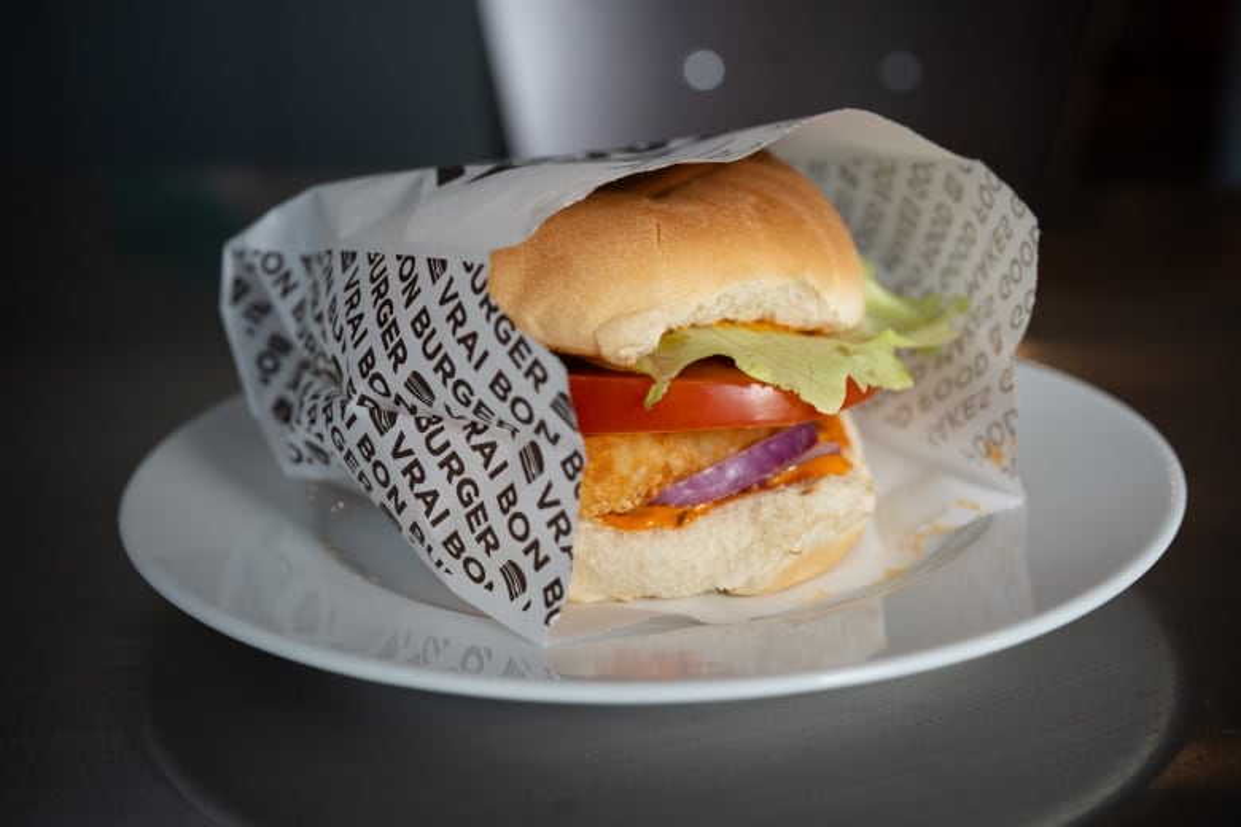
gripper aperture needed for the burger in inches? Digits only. 4.1
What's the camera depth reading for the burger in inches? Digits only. 18.6
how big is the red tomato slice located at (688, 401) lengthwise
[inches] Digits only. 2.7
